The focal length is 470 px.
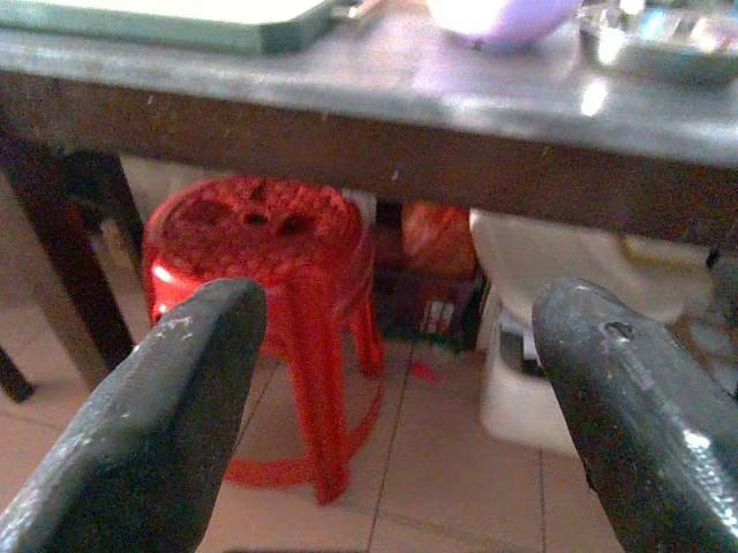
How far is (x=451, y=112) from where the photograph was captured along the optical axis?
0.292 metres

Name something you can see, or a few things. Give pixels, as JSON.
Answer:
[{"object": "red plastic stool", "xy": [272, 300]}]

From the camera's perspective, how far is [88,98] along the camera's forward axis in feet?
1.102

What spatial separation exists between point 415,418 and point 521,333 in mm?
293

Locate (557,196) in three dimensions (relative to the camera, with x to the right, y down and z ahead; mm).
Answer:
(127, -55, 322)

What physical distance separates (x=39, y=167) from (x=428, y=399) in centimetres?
77.3

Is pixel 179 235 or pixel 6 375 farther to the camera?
pixel 6 375

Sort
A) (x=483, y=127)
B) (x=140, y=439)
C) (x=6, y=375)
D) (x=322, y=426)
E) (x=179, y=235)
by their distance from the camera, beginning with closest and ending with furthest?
(x=140, y=439)
(x=483, y=127)
(x=179, y=235)
(x=322, y=426)
(x=6, y=375)

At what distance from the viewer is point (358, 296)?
0.632 metres

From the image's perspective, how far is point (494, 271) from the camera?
837 millimetres

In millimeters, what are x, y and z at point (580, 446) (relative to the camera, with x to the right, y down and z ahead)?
(36, 30, 82)

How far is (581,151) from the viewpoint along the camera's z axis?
0.292 metres

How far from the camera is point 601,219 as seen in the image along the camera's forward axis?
331mm

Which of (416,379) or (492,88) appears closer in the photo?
(492,88)

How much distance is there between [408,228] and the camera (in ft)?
3.021

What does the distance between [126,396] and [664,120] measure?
0.337 metres

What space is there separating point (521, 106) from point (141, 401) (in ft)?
0.940

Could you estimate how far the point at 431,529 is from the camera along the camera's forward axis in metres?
0.799
